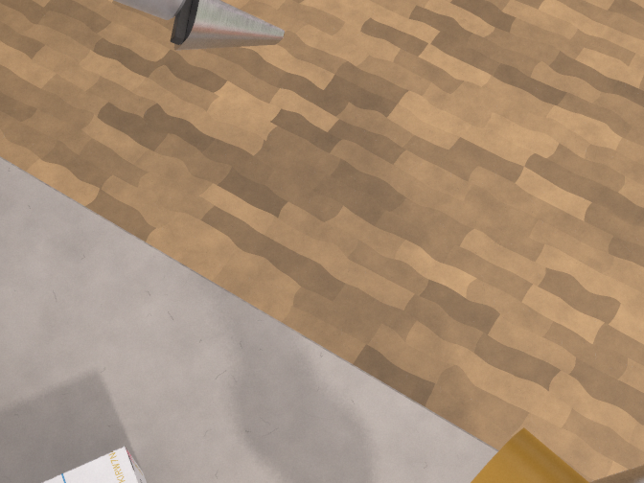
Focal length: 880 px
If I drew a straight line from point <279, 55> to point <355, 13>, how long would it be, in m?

Approximately 0.23 m.

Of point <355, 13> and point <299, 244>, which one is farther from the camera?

Point <355, 13>.

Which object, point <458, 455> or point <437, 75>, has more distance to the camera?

Point <437, 75>.

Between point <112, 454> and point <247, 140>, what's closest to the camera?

Point <112, 454>.

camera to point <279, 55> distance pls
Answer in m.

Approximately 2.10 m.

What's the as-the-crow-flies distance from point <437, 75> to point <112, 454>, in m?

Approximately 1.59 m.

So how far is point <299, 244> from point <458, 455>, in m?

Approximately 1.17 m.

